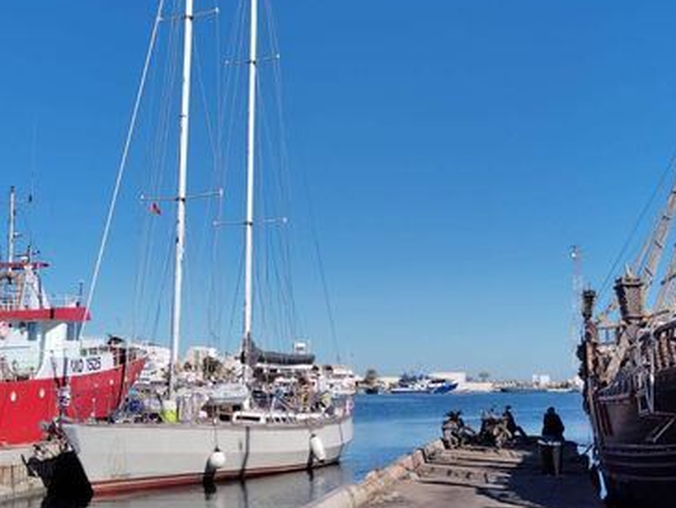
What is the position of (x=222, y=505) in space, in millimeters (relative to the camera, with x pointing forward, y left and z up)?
(27266, 3372, -7328)

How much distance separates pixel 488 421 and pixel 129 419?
12.3m

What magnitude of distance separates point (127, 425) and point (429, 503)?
13226 mm

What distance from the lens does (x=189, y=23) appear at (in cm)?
3356

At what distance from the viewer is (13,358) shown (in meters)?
35.3

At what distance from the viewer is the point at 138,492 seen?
28136 millimetres

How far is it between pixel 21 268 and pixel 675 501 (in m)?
30.6

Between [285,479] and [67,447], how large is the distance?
28.7 ft

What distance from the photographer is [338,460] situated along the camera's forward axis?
139ft

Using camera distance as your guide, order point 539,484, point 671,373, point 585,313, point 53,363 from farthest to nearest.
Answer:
point 53,363, point 585,313, point 539,484, point 671,373

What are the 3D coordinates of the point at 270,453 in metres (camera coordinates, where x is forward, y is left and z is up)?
(33.96, 2.45, -7.26)

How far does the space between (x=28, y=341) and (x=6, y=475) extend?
9.59m

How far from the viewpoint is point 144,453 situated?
27905 millimetres

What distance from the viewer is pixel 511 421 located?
34.0 m

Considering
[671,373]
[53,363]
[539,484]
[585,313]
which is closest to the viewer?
[671,373]

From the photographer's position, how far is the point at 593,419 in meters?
27.0

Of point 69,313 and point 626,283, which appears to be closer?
point 626,283

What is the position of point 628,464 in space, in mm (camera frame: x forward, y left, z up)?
(19278, -6063, -4375)

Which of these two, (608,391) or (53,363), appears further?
(53,363)

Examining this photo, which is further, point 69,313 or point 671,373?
point 69,313

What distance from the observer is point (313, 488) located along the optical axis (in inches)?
1269

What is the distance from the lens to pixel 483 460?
2591 cm

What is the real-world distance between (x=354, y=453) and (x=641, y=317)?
119 ft
